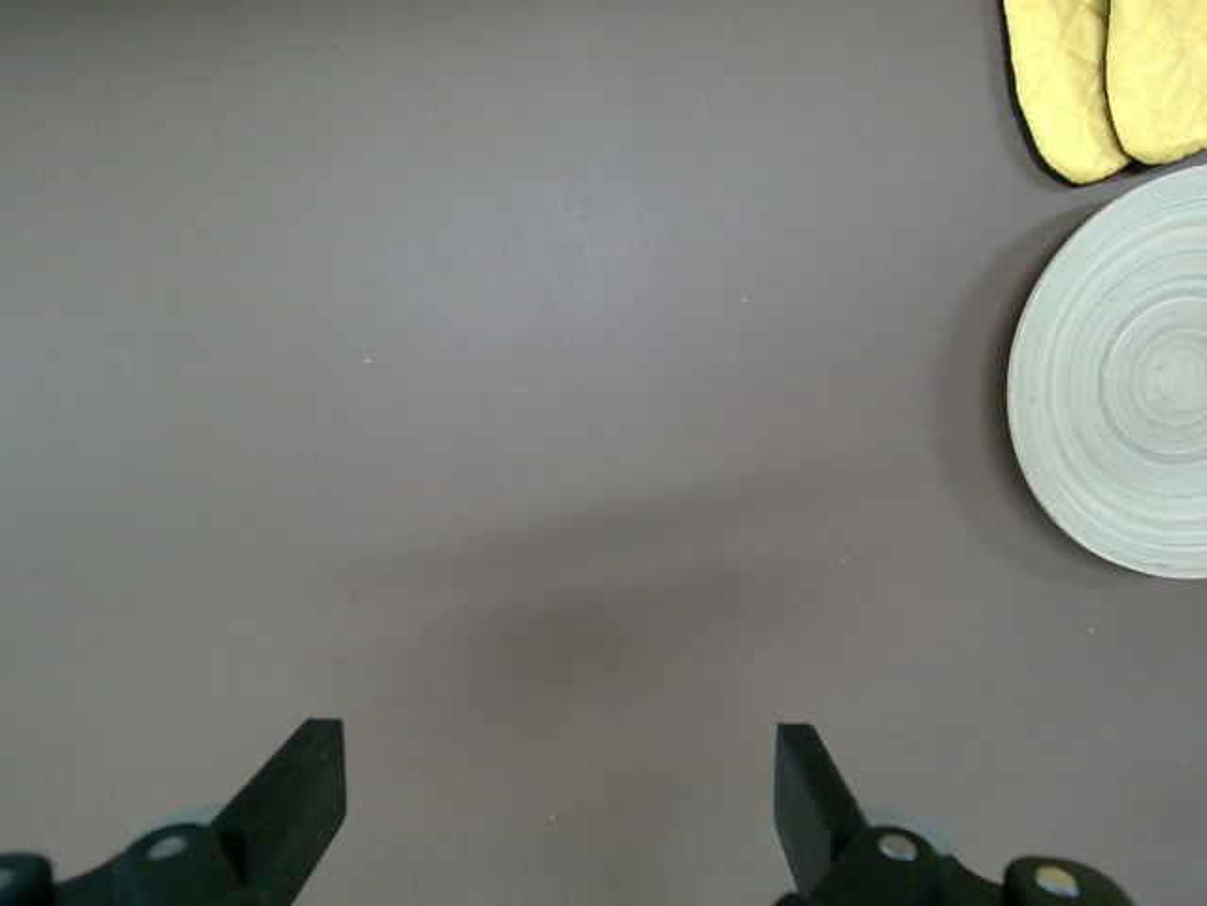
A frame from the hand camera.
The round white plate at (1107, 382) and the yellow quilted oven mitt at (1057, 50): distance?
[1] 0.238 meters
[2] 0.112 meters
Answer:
1
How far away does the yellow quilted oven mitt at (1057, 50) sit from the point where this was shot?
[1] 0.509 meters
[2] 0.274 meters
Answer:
1
